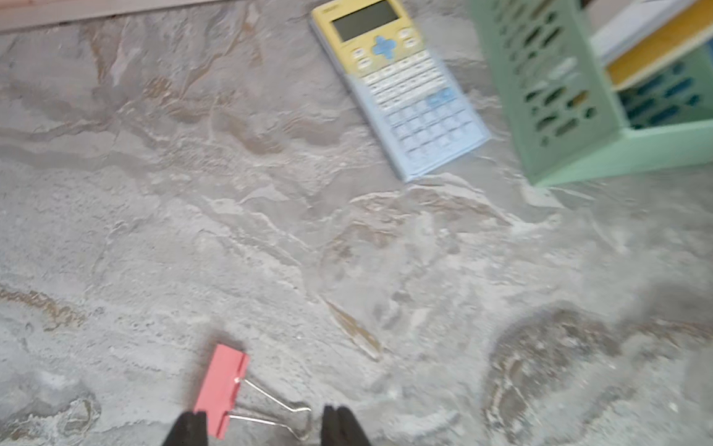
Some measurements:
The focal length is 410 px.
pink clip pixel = (221, 388)
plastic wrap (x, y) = Not in view.
